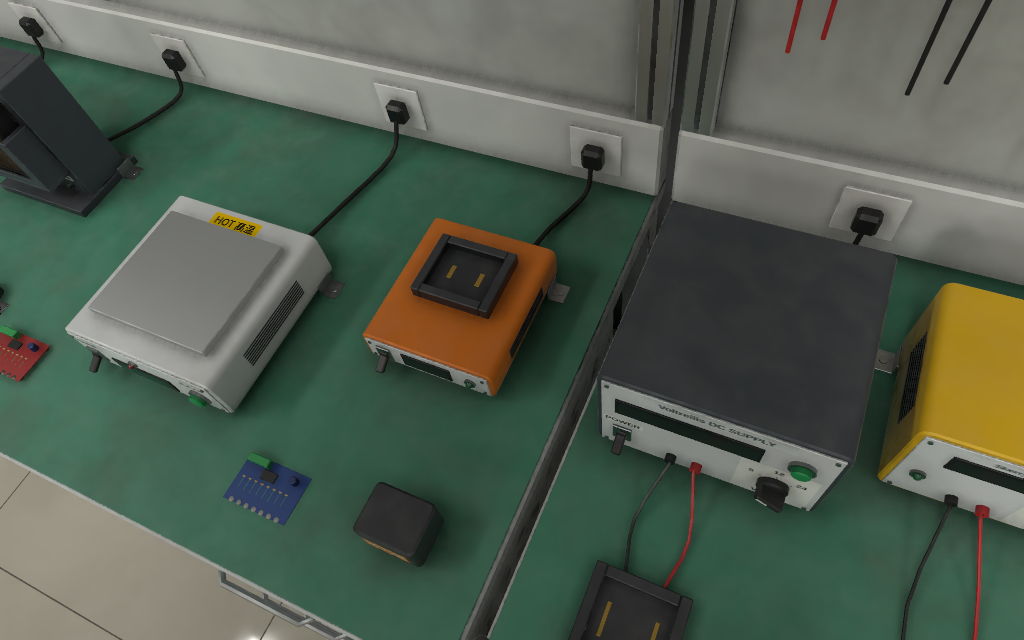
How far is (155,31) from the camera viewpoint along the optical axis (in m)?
1.166

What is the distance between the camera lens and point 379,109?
1.086 metres

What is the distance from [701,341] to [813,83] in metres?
0.332

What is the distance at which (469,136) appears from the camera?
1048mm

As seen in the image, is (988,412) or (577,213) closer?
(988,412)

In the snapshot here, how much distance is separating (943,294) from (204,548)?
0.846 meters

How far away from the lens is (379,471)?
814 mm

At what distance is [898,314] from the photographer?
844mm

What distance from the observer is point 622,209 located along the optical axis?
0.983 meters

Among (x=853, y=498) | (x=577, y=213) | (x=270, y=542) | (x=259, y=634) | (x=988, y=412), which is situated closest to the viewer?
(x=988, y=412)

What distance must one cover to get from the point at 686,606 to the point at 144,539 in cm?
144.4

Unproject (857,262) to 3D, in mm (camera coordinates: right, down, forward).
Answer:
(352, -59, 703)

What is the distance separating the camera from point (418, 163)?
107.9cm

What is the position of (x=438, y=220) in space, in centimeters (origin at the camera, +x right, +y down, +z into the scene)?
(-9.9, -13.4, 93.2)

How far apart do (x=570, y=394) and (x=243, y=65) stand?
0.785 meters

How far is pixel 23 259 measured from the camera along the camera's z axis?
3.506ft

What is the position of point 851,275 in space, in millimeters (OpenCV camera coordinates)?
(343, -45, 696)

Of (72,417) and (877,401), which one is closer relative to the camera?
(877,401)

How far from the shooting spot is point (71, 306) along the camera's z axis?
1006mm

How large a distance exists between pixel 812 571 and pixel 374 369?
553 millimetres

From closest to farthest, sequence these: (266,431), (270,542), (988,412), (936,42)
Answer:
(988,412), (936,42), (270,542), (266,431)

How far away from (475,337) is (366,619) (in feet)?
1.083

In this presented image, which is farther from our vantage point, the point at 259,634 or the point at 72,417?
the point at 259,634
